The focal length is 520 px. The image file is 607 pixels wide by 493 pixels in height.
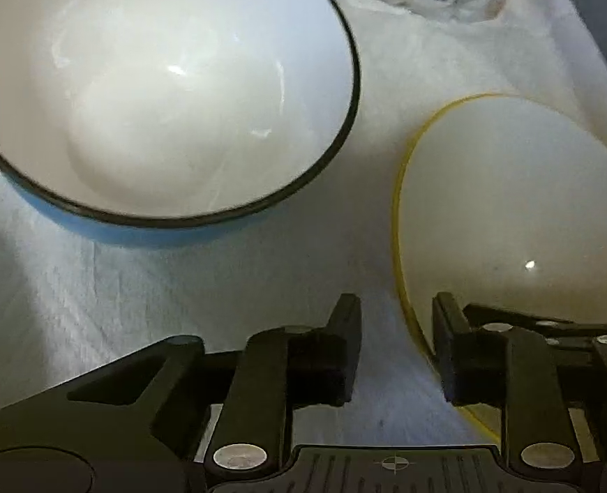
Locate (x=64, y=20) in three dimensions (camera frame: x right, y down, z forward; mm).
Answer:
(-99, -84, 179)

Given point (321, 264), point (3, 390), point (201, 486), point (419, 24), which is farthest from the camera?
point (419, 24)

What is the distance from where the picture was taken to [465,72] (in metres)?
0.293

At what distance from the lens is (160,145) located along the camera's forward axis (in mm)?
217

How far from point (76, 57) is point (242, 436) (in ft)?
0.614

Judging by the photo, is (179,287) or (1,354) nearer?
(1,354)

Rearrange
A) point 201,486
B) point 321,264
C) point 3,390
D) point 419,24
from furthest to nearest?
point 419,24, point 321,264, point 3,390, point 201,486

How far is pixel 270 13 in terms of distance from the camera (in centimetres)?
19.3

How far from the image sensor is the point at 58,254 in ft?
0.613

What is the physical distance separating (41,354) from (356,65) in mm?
154

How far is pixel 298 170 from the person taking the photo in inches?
6.24

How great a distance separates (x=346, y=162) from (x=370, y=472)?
196 millimetres

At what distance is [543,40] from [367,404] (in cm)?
28.9

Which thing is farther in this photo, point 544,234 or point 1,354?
point 544,234

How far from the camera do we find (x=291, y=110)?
194 mm

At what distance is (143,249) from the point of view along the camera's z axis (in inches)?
7.83

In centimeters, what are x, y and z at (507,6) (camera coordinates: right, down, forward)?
(14.7, -17.6, 33.6)

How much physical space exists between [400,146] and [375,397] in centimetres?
12.6

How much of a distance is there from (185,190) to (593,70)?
27.1 cm

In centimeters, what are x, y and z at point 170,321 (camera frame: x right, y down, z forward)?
(-5.1, 2.9, 19.3)

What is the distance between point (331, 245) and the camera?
22.7cm

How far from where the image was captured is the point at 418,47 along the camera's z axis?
0.289 metres

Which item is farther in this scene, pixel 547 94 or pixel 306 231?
pixel 547 94
